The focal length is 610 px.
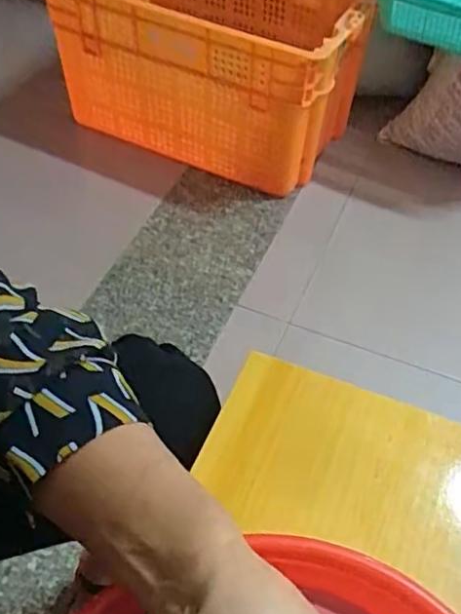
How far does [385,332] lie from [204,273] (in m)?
0.905

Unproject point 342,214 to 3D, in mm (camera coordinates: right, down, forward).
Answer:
(270, -217, 1488)

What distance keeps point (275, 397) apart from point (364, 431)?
6.2cm

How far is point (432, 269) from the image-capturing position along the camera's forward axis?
5.604ft

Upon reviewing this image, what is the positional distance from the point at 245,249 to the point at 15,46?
0.955 metres

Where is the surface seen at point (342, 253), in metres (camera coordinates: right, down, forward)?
(0.315, -0.146, 1.729)

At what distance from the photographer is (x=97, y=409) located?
0.291 meters

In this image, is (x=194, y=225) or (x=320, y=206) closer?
(x=194, y=225)

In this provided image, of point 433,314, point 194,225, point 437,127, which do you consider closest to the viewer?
point 194,225

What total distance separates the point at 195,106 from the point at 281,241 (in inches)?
21.15

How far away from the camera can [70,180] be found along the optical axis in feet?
4.703

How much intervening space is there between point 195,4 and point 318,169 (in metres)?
0.470

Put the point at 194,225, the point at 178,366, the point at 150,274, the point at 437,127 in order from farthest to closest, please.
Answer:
the point at 437,127, the point at 194,225, the point at 150,274, the point at 178,366

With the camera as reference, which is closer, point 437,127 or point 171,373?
point 171,373

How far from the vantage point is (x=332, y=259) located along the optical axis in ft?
5.823

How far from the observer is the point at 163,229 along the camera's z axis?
4.145 ft

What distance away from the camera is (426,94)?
1.387 metres

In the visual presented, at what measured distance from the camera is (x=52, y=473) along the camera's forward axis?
0.274 metres

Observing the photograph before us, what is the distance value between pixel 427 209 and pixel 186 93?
24.26 inches

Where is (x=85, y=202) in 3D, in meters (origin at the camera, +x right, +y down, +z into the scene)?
(-0.331, -0.235, 1.442)

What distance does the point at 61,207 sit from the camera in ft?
4.841

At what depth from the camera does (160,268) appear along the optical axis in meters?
1.181

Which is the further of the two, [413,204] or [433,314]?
[433,314]
